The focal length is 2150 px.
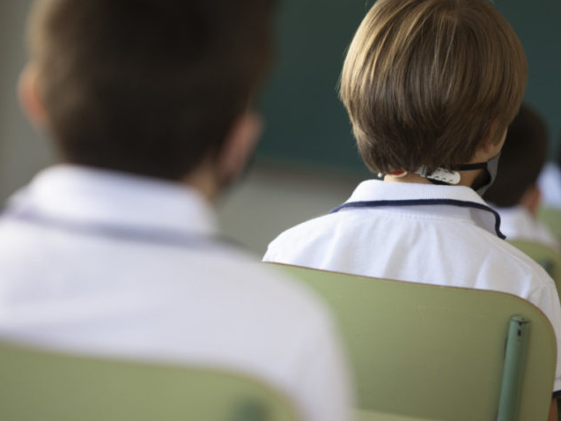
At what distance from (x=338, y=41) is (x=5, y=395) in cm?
903

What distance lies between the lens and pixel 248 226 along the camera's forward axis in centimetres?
1123

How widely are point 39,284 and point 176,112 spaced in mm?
179

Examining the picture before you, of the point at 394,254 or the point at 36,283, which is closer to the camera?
the point at 36,283

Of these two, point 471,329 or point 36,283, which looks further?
point 471,329

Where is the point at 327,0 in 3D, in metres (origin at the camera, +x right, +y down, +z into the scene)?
(0.23, -1.03, 10.52)

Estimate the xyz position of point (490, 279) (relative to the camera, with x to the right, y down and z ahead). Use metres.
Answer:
(0.30, 0.10, 3.11)

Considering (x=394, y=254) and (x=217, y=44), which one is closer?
(x=217, y=44)

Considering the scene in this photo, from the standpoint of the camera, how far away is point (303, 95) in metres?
10.7

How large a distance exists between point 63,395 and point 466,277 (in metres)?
1.60

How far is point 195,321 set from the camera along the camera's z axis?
1.62m

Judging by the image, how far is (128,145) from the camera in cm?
172

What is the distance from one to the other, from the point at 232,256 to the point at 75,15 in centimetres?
23

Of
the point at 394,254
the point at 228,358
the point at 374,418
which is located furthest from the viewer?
the point at 394,254

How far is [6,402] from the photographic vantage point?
1.59m

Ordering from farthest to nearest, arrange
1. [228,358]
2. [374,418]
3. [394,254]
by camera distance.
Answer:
1. [394,254]
2. [374,418]
3. [228,358]

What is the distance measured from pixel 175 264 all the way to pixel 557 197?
6.71m

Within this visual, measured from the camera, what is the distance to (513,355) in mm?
2682

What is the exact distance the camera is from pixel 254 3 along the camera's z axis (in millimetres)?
1781

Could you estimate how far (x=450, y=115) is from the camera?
3.38 meters

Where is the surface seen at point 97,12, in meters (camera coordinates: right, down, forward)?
(-0.14, -0.16, 1.70)

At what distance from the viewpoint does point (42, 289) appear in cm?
164

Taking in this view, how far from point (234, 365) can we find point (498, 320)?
1104 millimetres
